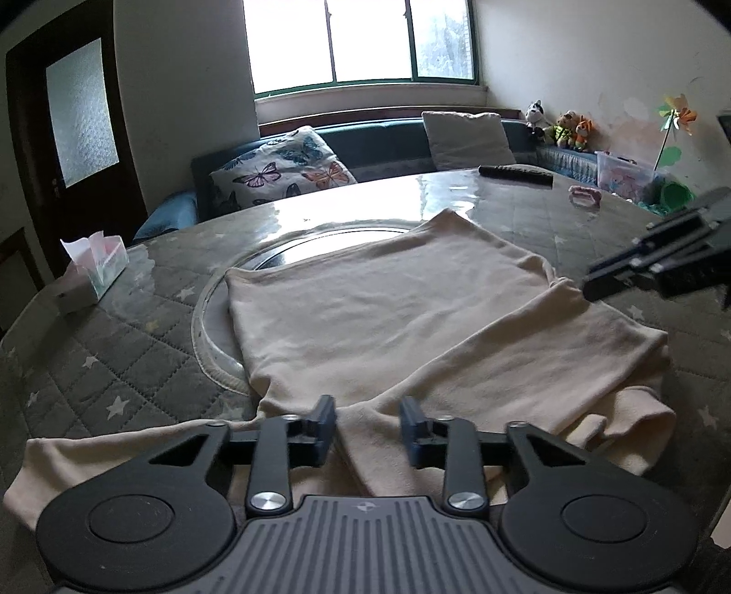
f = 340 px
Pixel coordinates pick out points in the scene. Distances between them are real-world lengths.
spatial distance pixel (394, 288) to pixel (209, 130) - 74.9 inches
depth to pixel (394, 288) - 11.8 inches
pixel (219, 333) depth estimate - 10.8 inches
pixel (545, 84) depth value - 73.5 inches
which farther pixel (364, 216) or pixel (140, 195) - pixel (140, 195)
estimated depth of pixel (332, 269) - 13.4 inches
